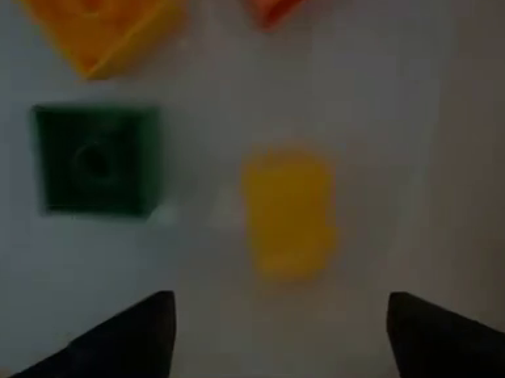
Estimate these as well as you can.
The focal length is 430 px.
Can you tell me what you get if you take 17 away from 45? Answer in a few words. Twenty-eight
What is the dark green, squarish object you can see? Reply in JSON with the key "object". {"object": "toy block"}
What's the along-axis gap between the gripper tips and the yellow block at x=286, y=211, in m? 0.018
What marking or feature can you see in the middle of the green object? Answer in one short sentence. It has a dark round shape in the middle.
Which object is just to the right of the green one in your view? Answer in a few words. The blurry yellow one
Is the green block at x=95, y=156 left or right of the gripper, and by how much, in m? left 0.056
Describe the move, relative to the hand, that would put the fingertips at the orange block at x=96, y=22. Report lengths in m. left 0.052, then up 0.070, then forward 0.035
